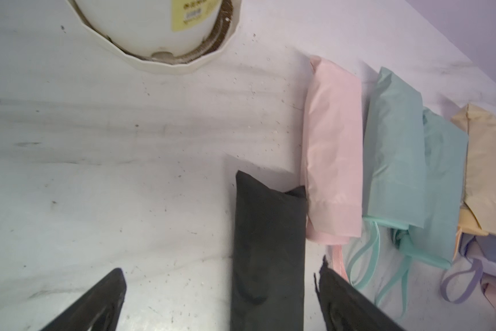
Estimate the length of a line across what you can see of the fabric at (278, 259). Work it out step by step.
Real span ≈ 6.4 cm
Edge pixels: (233, 258), (304, 261)
Span in the image = √((304 − 233)² + (261 − 258)²) = 71 px
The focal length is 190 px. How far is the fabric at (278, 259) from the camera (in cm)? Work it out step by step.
Depth = focal length × real span ÷ span in the image = 190 × 6.4 ÷ 71 = 17.1 cm
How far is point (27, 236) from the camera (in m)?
0.14
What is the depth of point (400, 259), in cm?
24.9
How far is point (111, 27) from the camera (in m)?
0.15
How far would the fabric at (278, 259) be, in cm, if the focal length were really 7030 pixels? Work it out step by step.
Depth = focal length × real span ÷ span in the image = 7030 × 6.4 ÷ 71 = 633.7 cm
